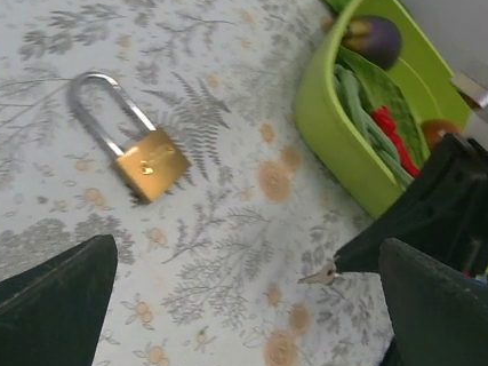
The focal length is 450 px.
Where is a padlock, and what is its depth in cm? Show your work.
Pixel: (153, 164)
Edges: (78, 76), (169, 185)
Size in the image = √((169 − 78)² + (185 − 76)²) = 142 px
Real size ≈ 11.5 cm
Depth = focal length × real size ÷ size in the image = 450 × 11.5 ÷ 142 = 36.4 cm
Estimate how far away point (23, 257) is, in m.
0.303
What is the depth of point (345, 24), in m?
0.504
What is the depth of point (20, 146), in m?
0.323
